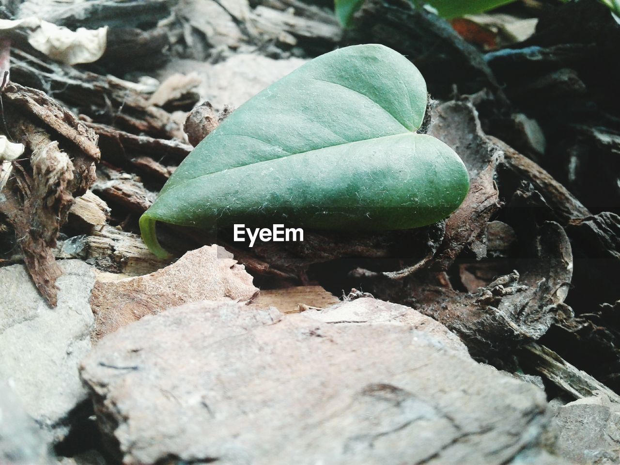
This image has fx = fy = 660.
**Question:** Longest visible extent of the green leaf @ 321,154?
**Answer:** Approx. 0.06 m.

